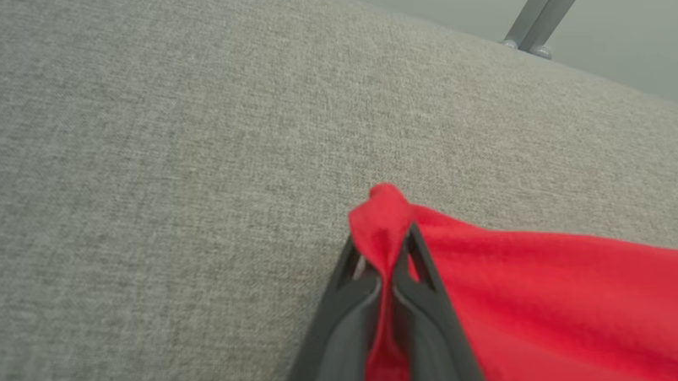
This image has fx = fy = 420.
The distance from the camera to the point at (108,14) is 17 cm.
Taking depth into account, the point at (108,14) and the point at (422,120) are 13 cm apart.
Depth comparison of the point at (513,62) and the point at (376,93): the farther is the point at (513,62).
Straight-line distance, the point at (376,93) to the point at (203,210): 10 cm.
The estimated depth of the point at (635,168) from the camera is 20 cm.
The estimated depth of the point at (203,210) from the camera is 13 cm.
